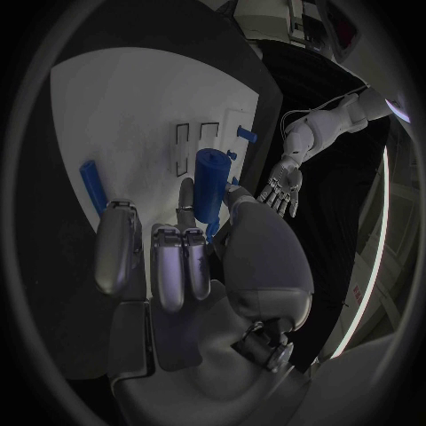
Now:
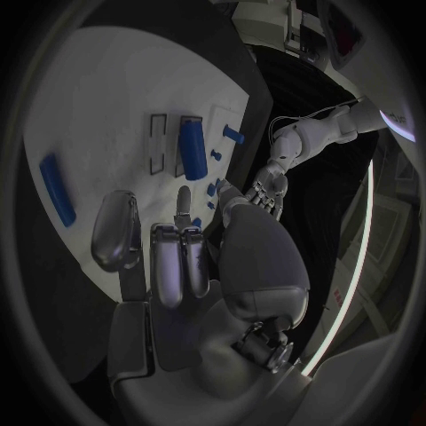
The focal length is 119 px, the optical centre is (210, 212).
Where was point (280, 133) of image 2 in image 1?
[291, 128]
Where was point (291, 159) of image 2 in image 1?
[304, 152]
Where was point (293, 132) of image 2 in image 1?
[304, 125]
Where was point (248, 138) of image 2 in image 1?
[261, 135]
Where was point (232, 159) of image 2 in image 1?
[246, 157]
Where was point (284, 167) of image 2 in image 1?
[298, 161]
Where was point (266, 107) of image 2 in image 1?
[276, 103]
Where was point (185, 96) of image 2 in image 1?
[202, 105]
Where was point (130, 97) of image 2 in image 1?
[156, 110]
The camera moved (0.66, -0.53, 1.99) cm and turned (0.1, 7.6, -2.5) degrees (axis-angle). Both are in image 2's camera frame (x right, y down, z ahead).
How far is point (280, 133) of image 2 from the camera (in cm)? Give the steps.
Same point in image 1: (291, 128)
Lens distortion: too large to triangulate
Depth by eye: about 33.4 cm
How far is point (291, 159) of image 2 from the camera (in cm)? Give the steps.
Same point in image 1: (304, 152)
Lens distortion: too large to triangulate
Depth by eye: about 32.5 cm
